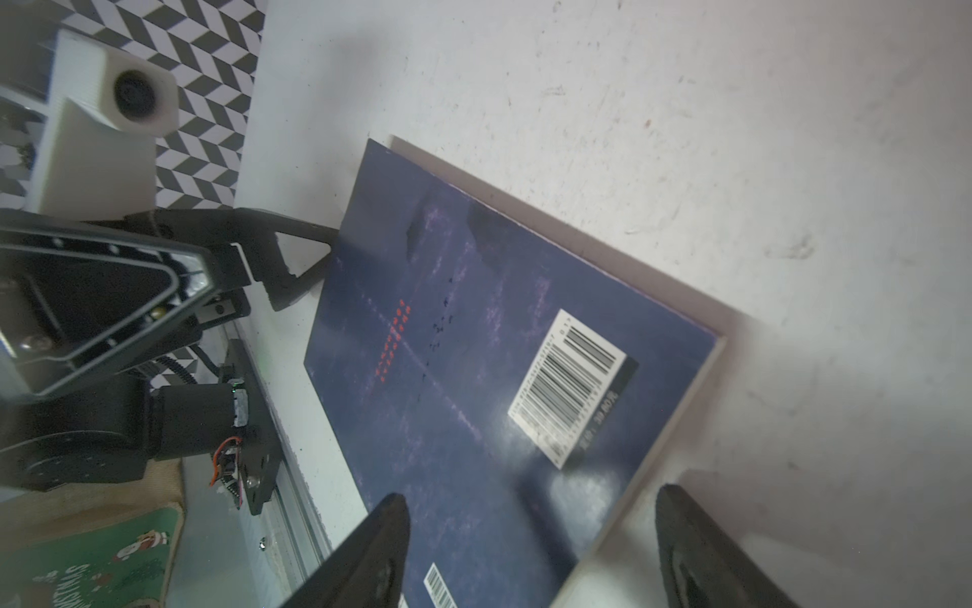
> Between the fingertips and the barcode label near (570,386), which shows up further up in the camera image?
the barcode label near (570,386)
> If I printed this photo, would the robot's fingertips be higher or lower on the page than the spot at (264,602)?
higher
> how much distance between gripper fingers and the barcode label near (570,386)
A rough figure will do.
4 cm
